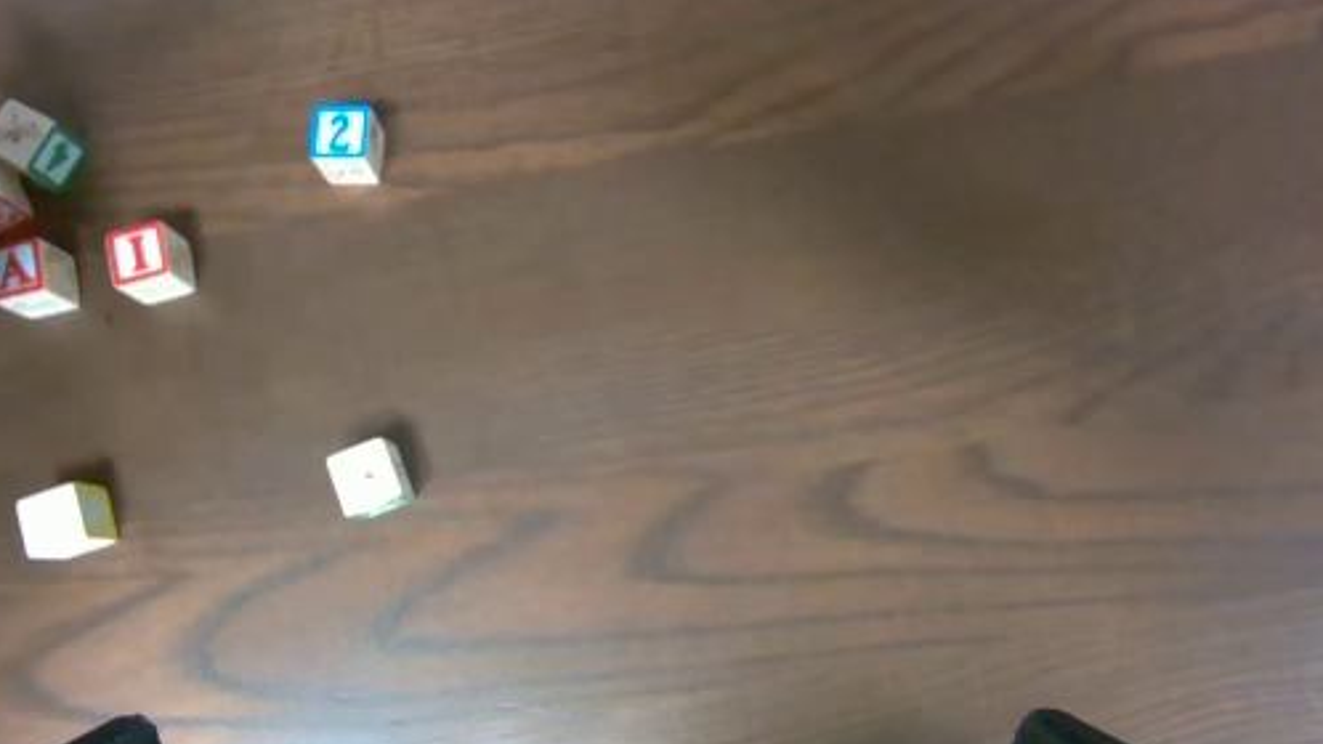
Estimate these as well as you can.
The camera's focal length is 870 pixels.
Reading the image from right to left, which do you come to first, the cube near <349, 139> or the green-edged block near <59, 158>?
the cube
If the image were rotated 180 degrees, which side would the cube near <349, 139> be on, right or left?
right
